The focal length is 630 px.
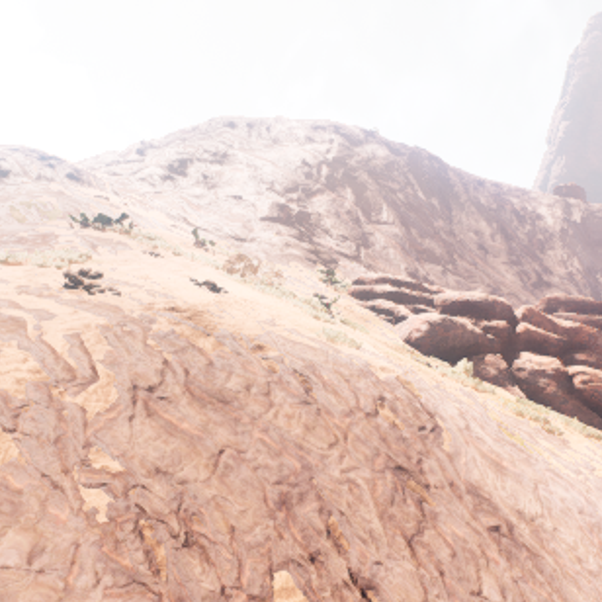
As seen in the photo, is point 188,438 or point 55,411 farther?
point 188,438

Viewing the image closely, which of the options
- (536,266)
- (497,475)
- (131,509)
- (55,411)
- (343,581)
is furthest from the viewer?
(536,266)

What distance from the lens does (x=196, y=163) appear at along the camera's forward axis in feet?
108

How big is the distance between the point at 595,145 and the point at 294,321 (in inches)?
2967

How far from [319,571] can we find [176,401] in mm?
2226

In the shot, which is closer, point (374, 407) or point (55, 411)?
point (55, 411)

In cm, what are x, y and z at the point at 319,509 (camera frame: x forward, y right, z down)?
(566, 17, 192)

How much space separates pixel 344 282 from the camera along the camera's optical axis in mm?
22066

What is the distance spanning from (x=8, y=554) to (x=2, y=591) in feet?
0.97

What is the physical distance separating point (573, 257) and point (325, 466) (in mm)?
47018

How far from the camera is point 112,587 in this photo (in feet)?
13.1

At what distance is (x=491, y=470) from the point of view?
7.63 metres

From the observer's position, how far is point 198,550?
4611 mm

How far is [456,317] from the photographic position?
16.8 meters

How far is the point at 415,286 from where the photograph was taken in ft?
67.4

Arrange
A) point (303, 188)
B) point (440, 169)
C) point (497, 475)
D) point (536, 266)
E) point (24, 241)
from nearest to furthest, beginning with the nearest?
point (497, 475)
point (24, 241)
point (303, 188)
point (536, 266)
point (440, 169)

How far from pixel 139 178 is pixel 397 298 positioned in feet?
51.5

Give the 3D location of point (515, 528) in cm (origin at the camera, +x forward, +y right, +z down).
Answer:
(681, 237, 253)

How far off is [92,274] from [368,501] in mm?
5423

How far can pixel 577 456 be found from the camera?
9.77 m

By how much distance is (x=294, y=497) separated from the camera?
565cm

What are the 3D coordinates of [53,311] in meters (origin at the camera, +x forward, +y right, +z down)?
(7.26, -2.87, 0.14)

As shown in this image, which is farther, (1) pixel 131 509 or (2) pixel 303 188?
(2) pixel 303 188
